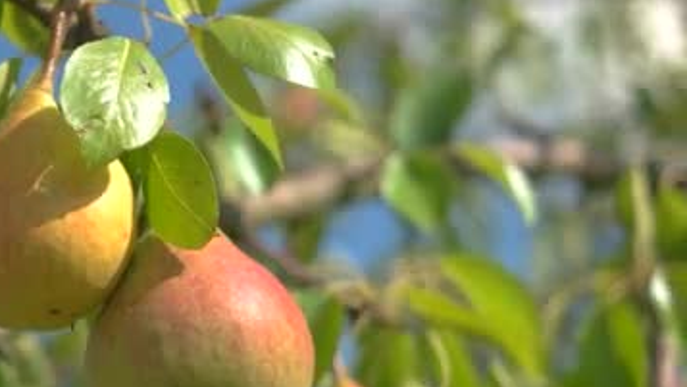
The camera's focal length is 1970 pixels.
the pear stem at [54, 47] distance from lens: 0.641 metres
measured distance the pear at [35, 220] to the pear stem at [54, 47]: 0.080 metres
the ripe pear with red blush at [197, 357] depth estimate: 0.596 metres
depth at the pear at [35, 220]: 0.585 metres
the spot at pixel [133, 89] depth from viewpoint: 0.568 metres
